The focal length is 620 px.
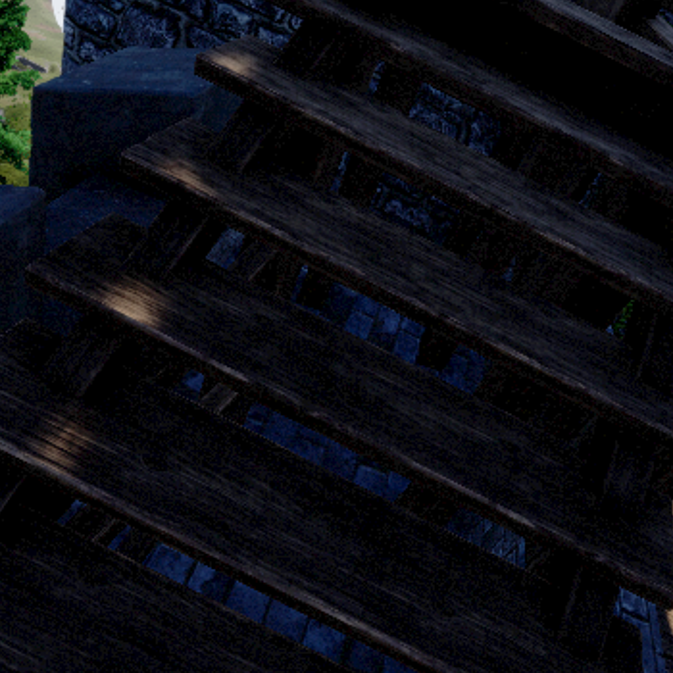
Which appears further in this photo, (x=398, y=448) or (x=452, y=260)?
(x=452, y=260)

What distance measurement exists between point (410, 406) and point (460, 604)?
49 cm

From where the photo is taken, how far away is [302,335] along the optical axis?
1699mm

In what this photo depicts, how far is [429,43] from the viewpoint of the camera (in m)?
2.05

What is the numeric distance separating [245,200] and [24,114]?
25.7 meters

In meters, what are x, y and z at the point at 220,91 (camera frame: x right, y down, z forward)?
(-0.90, -1.97, 4.98)

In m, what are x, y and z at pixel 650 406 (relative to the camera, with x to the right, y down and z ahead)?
(0.88, 0.20, 1.64)

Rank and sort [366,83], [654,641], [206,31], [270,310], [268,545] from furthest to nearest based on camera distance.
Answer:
1. [206,31]
2. [654,641]
3. [366,83]
4. [270,310]
5. [268,545]

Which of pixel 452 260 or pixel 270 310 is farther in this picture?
pixel 452 260

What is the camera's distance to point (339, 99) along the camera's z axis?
1907 millimetres

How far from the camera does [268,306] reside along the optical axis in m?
1.74

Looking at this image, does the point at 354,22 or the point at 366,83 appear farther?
the point at 366,83

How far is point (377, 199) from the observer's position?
8353 mm

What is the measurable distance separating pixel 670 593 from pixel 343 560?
809 mm

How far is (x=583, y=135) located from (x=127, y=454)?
1.64 meters

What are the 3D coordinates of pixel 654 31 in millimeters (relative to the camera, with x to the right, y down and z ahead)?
(2063, -1966, 3701)

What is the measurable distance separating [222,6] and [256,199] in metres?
7.04

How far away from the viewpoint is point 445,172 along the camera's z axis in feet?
5.86

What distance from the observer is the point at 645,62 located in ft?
6.23

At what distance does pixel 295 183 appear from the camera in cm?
187

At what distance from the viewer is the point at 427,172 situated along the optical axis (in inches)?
68.9

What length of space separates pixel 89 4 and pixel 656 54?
832 centimetres

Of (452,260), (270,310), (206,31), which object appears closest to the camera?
(270,310)
